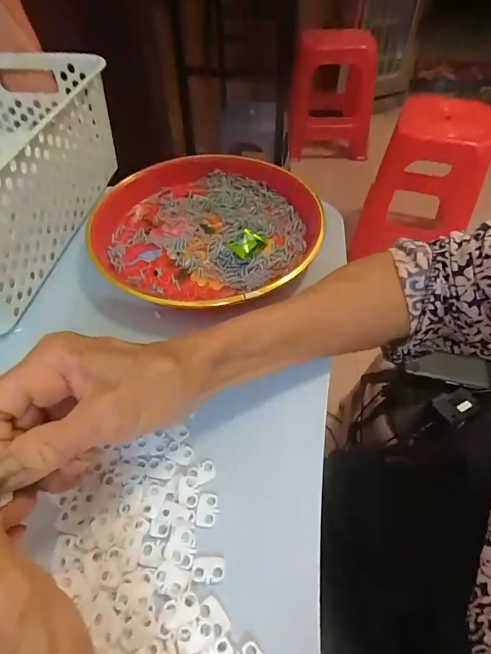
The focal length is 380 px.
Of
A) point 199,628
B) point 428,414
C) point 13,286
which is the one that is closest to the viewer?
point 199,628

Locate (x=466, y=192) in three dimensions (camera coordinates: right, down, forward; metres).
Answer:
(0.950, -0.577, 1.646)

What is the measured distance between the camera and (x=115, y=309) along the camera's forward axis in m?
0.33

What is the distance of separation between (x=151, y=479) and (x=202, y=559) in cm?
5.6

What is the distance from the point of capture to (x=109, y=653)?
0.614 feet

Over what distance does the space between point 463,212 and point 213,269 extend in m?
1.78

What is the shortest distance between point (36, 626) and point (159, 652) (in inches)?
3.46

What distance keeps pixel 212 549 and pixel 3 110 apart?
20.79 inches

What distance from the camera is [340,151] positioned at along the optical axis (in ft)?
8.18

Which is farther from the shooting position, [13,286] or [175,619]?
[13,286]

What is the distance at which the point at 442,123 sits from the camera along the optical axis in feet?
3.79

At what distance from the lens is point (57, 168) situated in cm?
34.7

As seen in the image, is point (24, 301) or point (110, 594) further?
point (24, 301)

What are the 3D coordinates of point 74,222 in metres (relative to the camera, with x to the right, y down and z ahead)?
(-0.174, -0.106, 0.391)

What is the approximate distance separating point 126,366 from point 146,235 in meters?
0.23

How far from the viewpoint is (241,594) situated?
206mm

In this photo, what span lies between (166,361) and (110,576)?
120mm

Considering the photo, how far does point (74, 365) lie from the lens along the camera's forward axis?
19.6cm

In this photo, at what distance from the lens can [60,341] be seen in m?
0.20

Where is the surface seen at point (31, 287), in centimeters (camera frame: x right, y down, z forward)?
(-18.7, -3.5, 33.6)

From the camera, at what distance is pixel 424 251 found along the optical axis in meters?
0.29

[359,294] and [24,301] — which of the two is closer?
[359,294]

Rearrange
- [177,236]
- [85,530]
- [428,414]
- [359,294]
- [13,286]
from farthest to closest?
[428,414]
[177,236]
[13,286]
[359,294]
[85,530]
